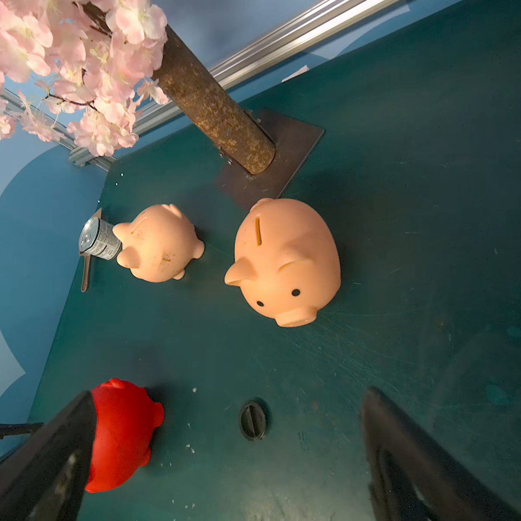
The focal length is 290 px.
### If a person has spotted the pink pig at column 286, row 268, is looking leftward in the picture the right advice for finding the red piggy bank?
yes

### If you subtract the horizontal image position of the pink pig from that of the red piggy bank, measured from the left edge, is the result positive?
no

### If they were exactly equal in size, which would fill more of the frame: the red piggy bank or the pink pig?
the pink pig

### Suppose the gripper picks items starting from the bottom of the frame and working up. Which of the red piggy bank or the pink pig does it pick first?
the red piggy bank

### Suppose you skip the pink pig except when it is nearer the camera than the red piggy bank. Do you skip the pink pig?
no

